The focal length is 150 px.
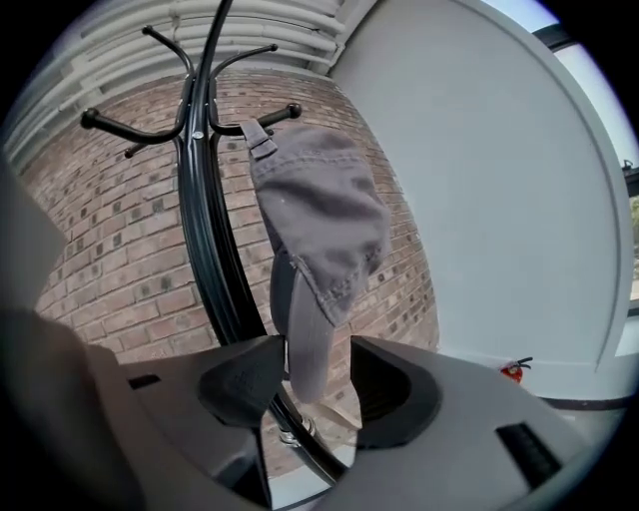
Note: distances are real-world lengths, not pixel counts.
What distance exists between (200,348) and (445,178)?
4.046ft

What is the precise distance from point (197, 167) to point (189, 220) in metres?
0.057

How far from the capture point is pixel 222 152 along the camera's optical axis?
413mm

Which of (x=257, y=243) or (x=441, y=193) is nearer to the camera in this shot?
(x=257, y=243)

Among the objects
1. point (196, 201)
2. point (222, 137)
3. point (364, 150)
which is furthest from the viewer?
point (364, 150)

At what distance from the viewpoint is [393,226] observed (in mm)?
715

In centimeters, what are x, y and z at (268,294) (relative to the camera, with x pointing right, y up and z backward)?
(-15.0, -10.1, -42.5)

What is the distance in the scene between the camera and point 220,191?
0.455ft

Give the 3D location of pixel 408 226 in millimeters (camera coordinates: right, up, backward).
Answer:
(512, 197, -779)

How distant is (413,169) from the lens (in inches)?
28.28

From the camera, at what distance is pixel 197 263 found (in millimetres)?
122

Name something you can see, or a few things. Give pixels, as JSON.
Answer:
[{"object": "cap", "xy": [319, 220]}]

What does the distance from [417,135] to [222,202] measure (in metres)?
1.036

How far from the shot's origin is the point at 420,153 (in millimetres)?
650

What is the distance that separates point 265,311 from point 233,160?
51.9 centimetres

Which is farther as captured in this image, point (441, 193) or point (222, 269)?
point (441, 193)

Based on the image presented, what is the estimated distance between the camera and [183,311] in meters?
0.318

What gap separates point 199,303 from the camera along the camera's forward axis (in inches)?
13.43
